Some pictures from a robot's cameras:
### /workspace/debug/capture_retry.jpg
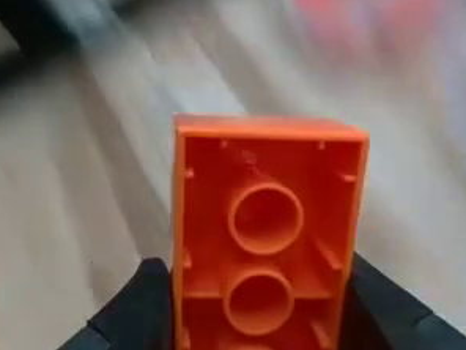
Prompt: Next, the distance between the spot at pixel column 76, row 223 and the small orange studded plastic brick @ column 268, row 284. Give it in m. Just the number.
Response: 0.351

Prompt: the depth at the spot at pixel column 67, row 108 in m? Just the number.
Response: 0.505

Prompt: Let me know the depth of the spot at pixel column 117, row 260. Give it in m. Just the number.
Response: 0.383

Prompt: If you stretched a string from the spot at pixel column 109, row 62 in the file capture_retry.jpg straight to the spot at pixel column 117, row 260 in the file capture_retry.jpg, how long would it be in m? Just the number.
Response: 0.241

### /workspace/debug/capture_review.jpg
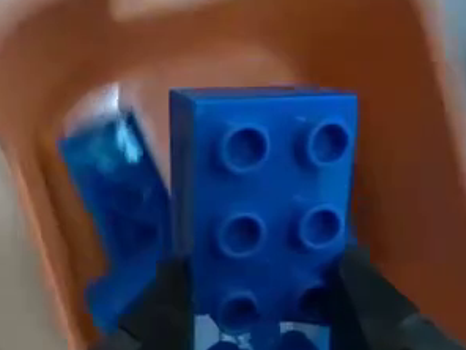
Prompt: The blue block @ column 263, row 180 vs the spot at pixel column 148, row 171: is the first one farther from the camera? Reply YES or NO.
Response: NO

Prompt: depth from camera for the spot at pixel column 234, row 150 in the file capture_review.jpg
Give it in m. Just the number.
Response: 0.087

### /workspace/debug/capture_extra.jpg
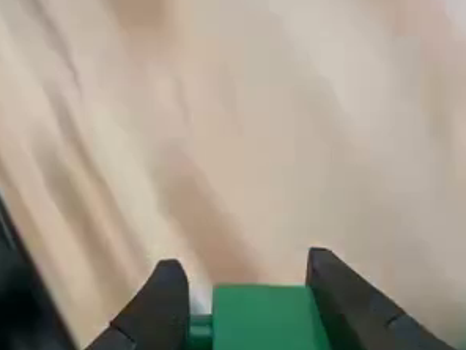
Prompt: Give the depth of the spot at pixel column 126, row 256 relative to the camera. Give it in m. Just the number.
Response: 0.383

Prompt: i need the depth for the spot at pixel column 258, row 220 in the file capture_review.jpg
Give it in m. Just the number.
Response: 0.088

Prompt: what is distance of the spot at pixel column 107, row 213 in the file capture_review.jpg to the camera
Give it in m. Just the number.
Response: 0.188

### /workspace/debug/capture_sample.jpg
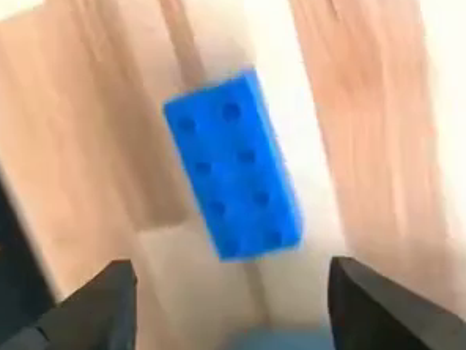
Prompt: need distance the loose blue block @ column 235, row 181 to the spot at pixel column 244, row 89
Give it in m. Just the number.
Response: 0.034

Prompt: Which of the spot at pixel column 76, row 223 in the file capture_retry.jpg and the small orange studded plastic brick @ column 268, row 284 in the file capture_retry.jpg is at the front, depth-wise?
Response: small orange studded plastic brick @ column 268, row 284 in the file capture_retry.jpg

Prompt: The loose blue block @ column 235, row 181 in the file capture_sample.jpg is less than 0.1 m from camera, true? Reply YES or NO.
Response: NO

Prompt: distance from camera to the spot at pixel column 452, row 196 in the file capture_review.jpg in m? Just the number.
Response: 0.195

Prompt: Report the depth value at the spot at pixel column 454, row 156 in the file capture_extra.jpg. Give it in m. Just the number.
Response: 0.279

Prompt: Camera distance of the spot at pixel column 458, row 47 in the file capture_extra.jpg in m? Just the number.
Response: 0.274

